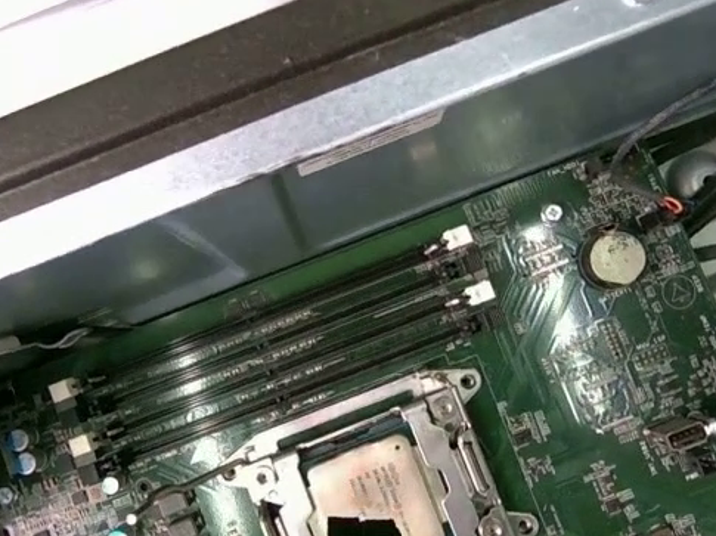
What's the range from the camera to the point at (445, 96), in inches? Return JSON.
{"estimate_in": 2.9}
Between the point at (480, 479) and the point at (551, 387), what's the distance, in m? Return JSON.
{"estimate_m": 0.043}
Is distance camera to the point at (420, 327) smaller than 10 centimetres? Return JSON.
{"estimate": false}
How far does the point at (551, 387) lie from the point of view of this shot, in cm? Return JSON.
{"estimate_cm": 21.7}
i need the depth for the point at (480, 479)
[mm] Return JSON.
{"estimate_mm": 205}
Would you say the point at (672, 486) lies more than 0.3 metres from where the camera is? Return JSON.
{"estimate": false}
